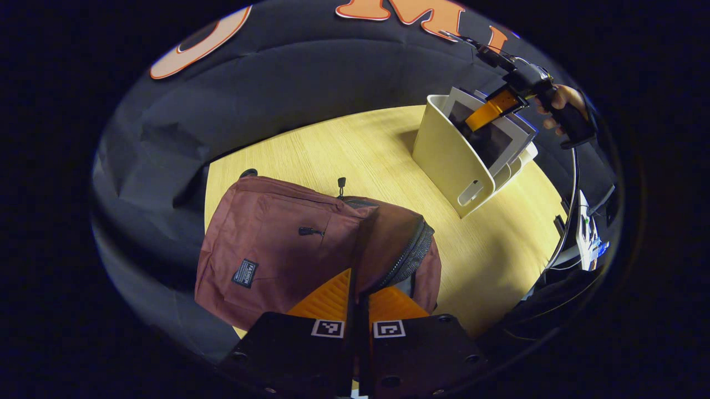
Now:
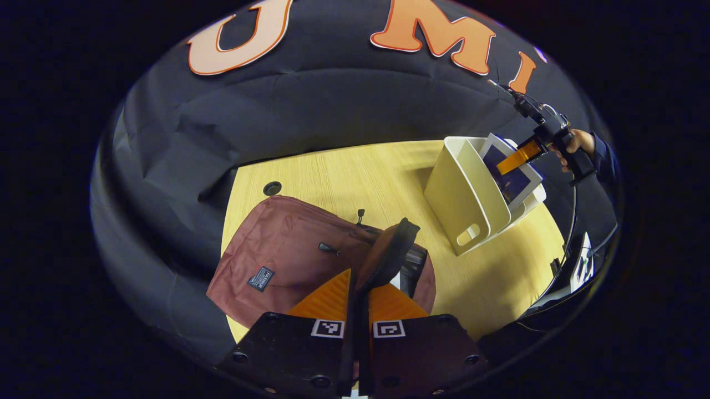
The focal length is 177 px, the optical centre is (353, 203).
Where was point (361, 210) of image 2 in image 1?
[342, 180]
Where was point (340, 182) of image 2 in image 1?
[319, 156]
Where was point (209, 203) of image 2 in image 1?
[186, 207]
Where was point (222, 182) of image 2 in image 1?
[196, 182]
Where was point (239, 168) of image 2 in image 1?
[211, 164]
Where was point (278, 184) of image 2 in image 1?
[254, 171]
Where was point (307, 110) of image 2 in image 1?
[272, 87]
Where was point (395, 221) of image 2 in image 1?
[387, 189]
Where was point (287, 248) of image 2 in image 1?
[268, 234]
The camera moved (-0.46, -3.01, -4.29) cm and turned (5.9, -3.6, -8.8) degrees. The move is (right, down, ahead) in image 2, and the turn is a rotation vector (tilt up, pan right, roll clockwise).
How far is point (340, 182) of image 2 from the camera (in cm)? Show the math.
In image 1: (319, 156)
Lens distortion: too large to triangulate
Estimated depth ≈ 47.5 cm
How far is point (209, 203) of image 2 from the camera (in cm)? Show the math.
In image 1: (186, 207)
Lens distortion: too large to triangulate
Estimated depth ≈ 41.0 cm
